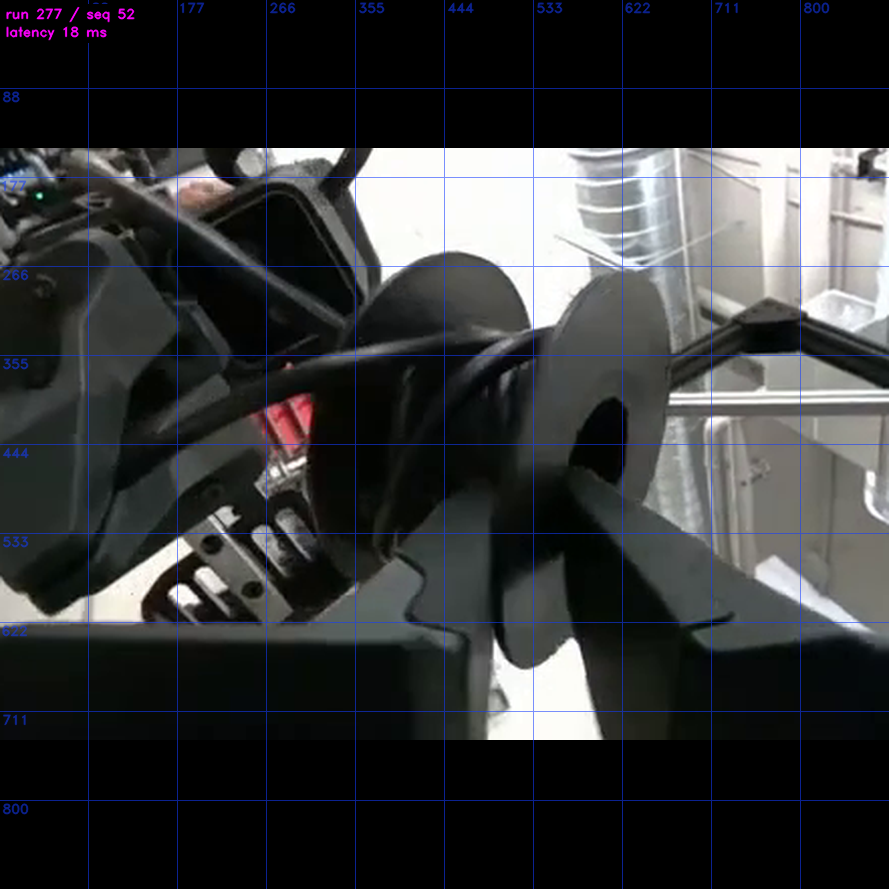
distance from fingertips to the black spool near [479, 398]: 2 cm.
